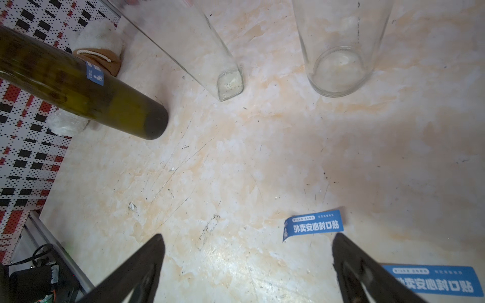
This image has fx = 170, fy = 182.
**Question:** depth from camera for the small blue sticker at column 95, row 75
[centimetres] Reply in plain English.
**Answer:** Depth: 25.4 cm.

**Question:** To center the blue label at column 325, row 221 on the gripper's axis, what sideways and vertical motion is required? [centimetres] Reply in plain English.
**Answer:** The in-plane displacement from the gripper axis to the blue label at column 325, row 221 amounts to 9.1 cm to the right and 6.7 cm down.

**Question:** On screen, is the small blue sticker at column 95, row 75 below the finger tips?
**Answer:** No.

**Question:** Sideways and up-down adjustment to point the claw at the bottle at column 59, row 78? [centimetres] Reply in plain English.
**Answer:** 24.1 cm to the left and 6.6 cm up, roughly.

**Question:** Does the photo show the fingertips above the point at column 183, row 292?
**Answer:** Yes.

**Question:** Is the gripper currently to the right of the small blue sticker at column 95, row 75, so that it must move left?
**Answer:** yes

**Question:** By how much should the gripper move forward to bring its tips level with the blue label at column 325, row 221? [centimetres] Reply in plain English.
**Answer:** Something like 7.6 cm.

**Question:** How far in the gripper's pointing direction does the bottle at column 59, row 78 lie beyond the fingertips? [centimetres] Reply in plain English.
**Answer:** 17.0 cm.

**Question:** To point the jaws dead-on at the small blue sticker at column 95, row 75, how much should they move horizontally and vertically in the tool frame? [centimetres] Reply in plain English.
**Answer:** Aligning the claw with the small blue sticker at column 95, row 75 in the gripper's own frame takes 22.6 cm to the left and 6.7 cm up.

